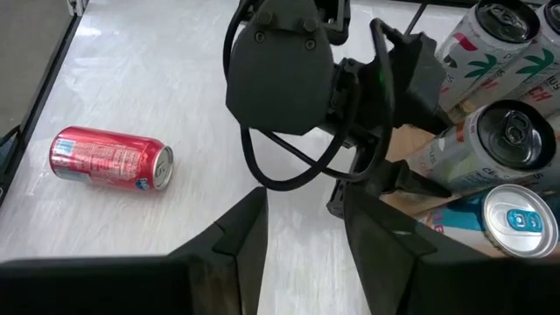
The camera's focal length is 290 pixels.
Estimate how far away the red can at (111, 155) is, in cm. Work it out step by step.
Physical size ≈ 6.0 cm
Edge pixels: (107, 184), (115, 133)
Size in pixels = √((115 − 107)² + (184 − 133)²) = 52 px
Distance from the camera = focal length × physical size / size in pixels = 290 × 6.0 / 52 = 33.5 cm
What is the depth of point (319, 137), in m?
0.409
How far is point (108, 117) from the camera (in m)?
0.401
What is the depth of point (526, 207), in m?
0.207
